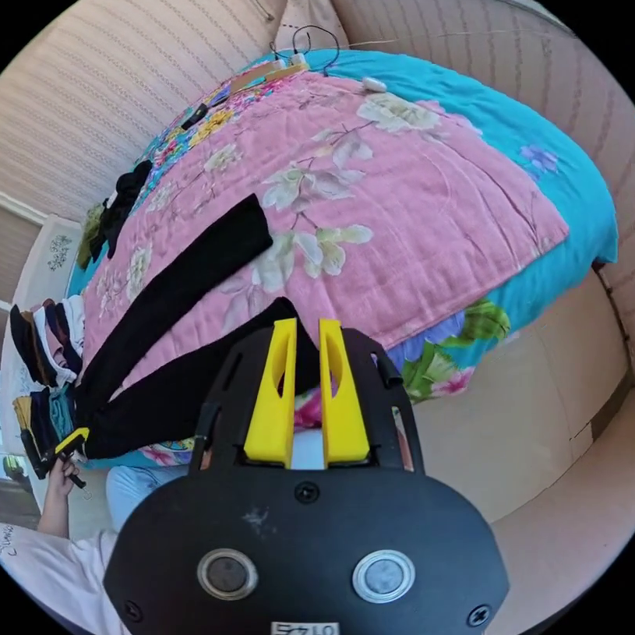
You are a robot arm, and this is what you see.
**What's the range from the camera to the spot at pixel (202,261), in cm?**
about 29.7 cm

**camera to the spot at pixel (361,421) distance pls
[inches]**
about 2.6 in

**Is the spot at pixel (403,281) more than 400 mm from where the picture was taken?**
no

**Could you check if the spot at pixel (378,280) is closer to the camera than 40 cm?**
yes

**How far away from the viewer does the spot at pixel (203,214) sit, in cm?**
about 35.8 cm

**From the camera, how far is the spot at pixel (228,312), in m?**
about 0.265 m

